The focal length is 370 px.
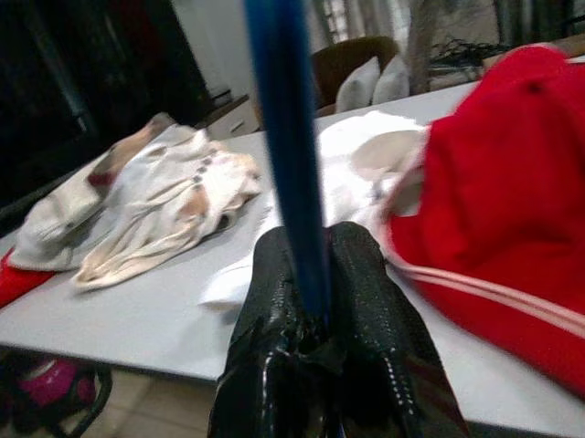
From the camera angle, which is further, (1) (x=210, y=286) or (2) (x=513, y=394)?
(1) (x=210, y=286)

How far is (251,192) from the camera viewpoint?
540 mm

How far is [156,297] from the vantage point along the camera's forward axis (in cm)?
37.5

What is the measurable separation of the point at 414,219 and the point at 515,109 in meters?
0.11

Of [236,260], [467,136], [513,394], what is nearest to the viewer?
[513,394]

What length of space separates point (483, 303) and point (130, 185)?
1.426 ft

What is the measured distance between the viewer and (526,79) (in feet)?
0.88

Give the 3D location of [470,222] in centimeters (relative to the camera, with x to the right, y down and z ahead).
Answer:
(12.5, 0.6, 26.2)

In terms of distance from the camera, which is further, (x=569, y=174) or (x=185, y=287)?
(x=185, y=287)

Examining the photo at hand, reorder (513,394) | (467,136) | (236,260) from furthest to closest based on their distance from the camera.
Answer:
1. (236,260)
2. (467,136)
3. (513,394)

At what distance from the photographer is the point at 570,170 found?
9.48 inches

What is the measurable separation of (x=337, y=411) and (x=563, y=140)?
26.2 cm

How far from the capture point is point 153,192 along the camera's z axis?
48.8 cm

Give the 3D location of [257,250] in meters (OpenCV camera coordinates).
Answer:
(-0.008, 0.009, 0.086)

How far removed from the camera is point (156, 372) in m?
0.29

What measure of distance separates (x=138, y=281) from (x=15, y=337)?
0.13 m

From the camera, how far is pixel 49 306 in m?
0.41

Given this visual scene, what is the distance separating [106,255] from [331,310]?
1.585 ft

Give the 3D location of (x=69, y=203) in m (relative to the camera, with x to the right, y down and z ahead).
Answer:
(-0.333, -0.015, 0.548)

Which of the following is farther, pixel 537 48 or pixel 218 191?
pixel 218 191

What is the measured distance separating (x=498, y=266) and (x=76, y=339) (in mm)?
369

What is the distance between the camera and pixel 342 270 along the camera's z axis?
0.07m

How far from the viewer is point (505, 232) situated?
0.25 meters
